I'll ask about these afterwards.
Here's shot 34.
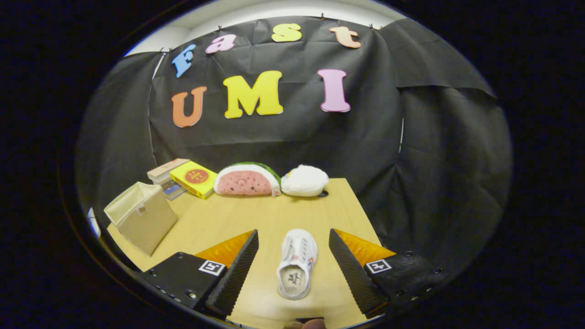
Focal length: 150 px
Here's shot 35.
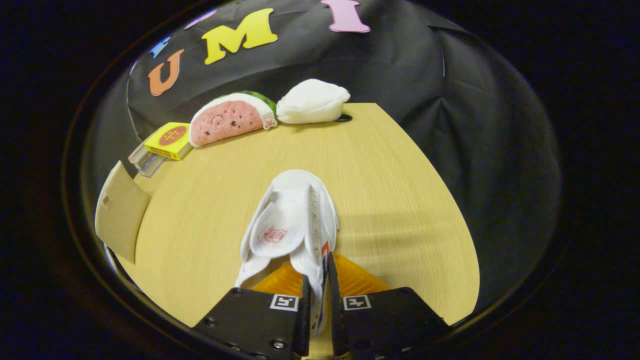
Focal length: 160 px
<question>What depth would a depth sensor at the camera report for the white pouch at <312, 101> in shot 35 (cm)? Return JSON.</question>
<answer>{"result_cm": 33.0}</answer>
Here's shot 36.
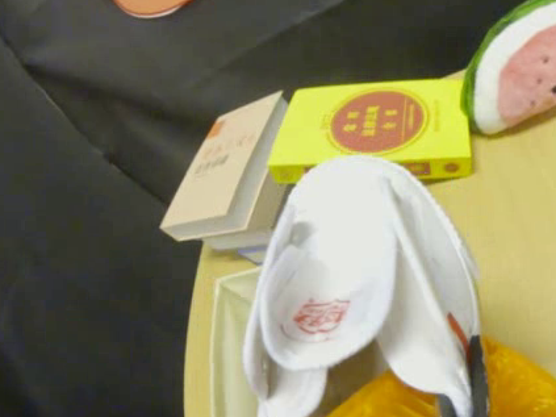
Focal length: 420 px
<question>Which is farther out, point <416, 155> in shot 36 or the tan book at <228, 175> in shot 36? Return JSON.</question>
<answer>{"result": "tan book at <228, 175> in shot 36"}</answer>
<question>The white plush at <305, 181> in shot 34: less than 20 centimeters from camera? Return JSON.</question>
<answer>{"result": false}</answer>
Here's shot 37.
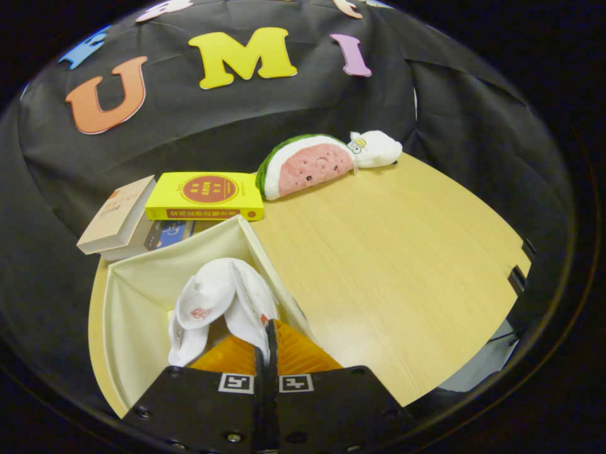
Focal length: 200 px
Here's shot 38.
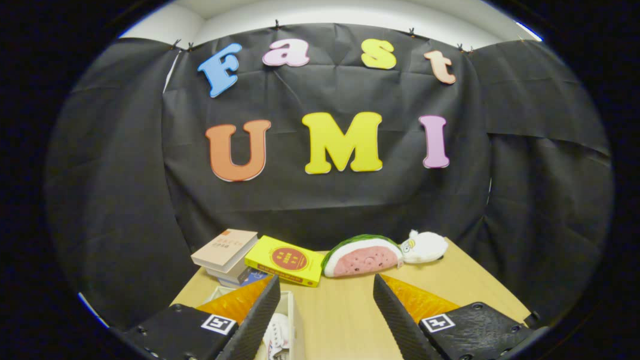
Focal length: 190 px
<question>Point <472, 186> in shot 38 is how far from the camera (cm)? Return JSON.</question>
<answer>{"result_cm": 86.1}</answer>
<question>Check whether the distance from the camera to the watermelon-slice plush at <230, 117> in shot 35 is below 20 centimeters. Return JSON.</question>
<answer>{"result": false}</answer>
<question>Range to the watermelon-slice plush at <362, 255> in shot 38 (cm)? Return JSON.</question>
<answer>{"result_cm": 58.0}</answer>
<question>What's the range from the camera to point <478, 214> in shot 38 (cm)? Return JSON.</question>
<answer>{"result_cm": 87.7}</answer>
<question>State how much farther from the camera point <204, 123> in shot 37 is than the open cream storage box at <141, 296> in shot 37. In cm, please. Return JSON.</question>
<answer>{"result_cm": 32.3}</answer>
